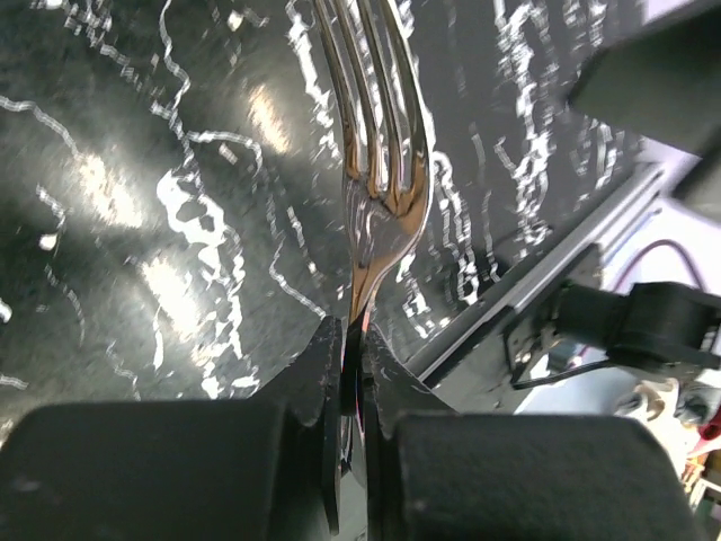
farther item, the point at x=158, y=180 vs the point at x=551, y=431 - The point at x=158, y=180
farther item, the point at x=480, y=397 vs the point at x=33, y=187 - The point at x=480, y=397
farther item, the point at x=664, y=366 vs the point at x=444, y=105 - The point at x=664, y=366
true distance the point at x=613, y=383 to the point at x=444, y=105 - 0.560 m
